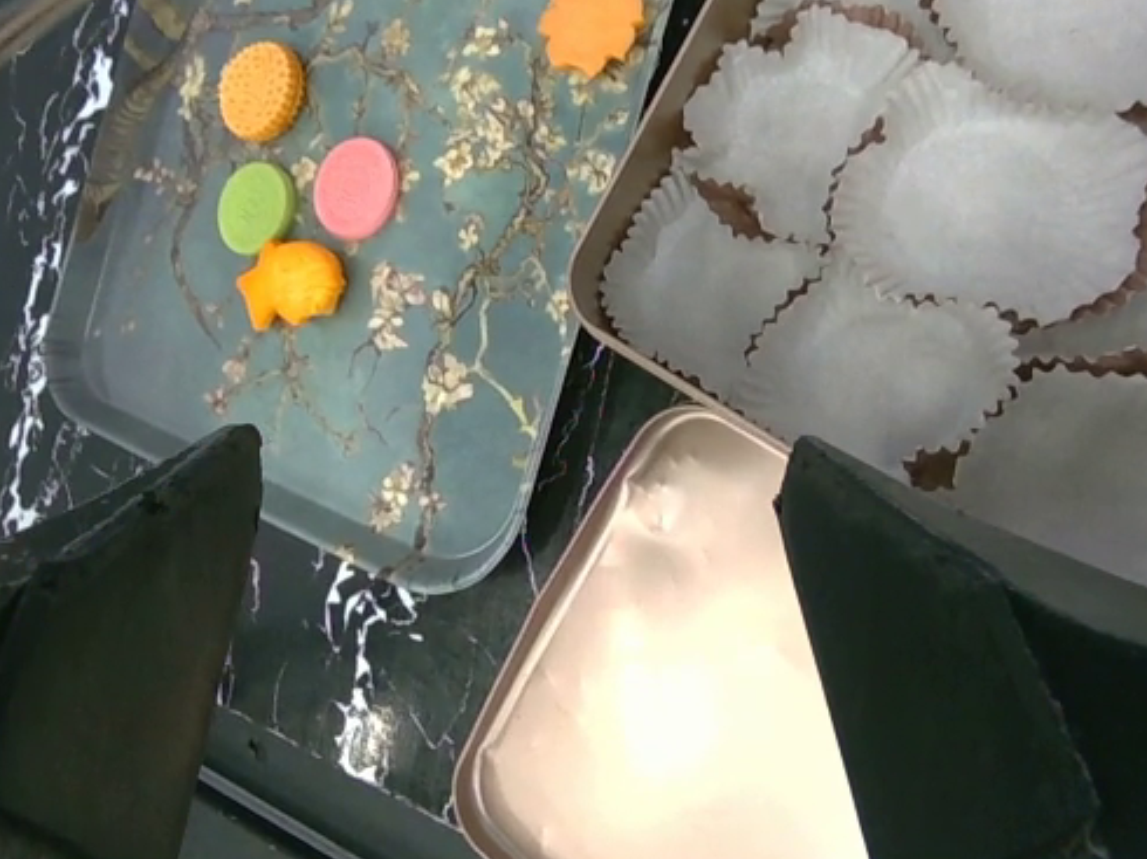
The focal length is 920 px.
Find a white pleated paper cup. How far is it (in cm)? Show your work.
Location: (977, 197)
Endpoints: (971, 301), (1031, 106)
Size in pixels = √((1031 - 971)² + (301 - 106)²) = 204 px
Actual size ≈ 6.1 cm
Distance from the camera = focal length · actual size / size in pixels = 920 · 6.1 / 204 = 27.5 cm
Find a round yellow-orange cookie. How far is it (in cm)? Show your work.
Location: (261, 92)
Endpoints: (262, 43), (262, 141)
Size in pixels = 141 - 43 = 98 px
Actual size ≈ 4.8 cm
Distance from the camera = focal length · actual size / size in pixels = 920 · 4.8 / 98 = 45.1 cm
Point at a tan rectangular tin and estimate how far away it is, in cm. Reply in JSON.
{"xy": [649, 747], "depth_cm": 31.8}
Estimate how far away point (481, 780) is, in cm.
34.8
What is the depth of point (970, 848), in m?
0.09
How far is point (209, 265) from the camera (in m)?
0.45
